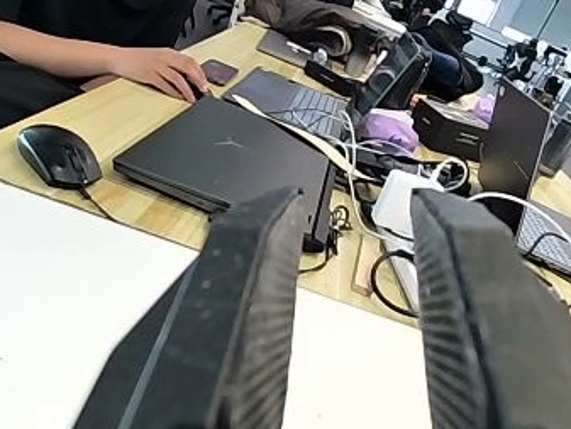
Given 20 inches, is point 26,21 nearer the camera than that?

no

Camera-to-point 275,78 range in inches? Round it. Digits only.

48

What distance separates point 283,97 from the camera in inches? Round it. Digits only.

44

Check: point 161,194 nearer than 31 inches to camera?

yes

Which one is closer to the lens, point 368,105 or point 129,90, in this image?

point 129,90

